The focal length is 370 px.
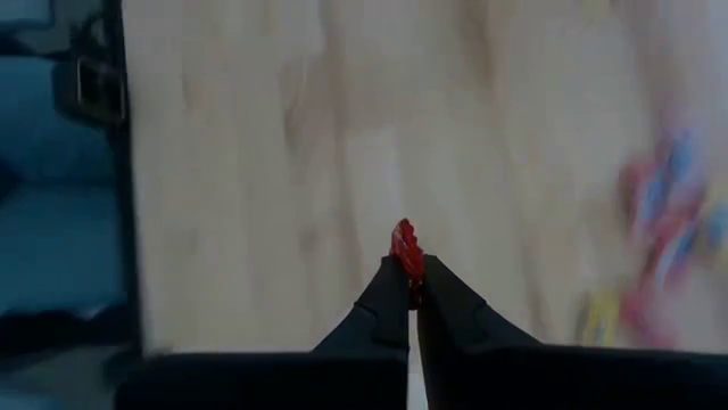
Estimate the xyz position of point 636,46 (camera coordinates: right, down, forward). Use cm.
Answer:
(22.1, -13.1, 30.0)

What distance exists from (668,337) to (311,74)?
13.95 inches

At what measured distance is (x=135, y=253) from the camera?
333 millimetres

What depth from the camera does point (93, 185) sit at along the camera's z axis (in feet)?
1.137

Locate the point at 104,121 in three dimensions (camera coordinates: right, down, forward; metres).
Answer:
(-0.229, -0.074, 0.320)

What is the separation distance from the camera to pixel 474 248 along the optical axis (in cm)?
29.8

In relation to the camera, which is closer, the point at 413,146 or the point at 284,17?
the point at 413,146

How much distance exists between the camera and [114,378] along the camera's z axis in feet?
1.054

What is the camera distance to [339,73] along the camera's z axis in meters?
0.328

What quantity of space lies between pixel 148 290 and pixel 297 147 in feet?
0.605

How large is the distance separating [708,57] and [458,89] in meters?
0.195

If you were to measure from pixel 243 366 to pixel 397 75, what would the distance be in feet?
1.036

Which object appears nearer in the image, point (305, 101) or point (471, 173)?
point (471, 173)

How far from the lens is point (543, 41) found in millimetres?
309

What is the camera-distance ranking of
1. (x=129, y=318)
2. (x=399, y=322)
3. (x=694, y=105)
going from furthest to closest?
(x=129, y=318), (x=694, y=105), (x=399, y=322)

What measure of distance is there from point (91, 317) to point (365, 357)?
0.396 m

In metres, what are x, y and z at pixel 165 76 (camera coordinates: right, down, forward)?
(-0.191, -0.123, 0.349)

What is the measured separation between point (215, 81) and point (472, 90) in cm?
23.2

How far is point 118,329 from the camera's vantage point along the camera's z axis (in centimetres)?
32.7

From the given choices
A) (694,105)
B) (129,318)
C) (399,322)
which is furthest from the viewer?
(129,318)

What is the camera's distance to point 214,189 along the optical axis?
13.01 inches

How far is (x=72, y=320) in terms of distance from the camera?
33.4cm
